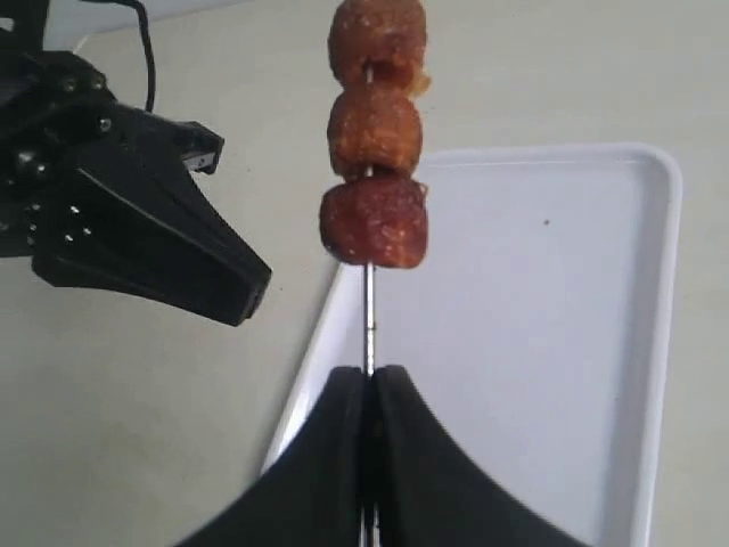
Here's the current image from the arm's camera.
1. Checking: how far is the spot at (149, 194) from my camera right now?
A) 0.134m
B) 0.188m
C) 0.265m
B)
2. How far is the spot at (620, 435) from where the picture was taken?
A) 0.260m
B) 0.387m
A)
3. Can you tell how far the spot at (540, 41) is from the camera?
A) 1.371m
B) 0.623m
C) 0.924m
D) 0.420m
D)
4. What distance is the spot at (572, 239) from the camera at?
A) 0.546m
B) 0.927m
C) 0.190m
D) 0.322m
D)
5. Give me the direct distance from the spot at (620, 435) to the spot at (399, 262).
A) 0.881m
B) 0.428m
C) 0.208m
C)
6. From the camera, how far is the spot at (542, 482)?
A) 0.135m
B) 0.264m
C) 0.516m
B)
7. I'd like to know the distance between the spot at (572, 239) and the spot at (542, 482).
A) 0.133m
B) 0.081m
A)
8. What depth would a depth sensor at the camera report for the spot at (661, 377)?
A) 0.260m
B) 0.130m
A)
